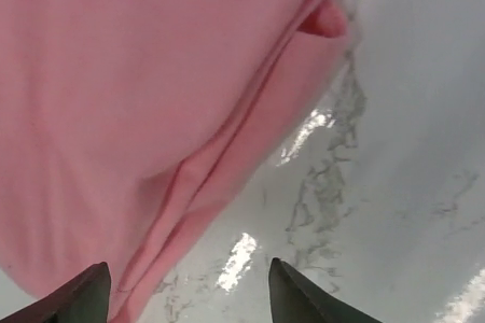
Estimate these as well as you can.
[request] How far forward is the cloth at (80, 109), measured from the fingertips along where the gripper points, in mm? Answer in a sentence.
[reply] Along the gripper's pointing direction, the cloth at (80, 109) lies ahead of the fingertips by 71 mm.
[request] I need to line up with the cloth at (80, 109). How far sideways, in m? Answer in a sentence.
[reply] Measured sideways from the fingers, the position of the cloth at (80, 109) is 0.046 m to the left.
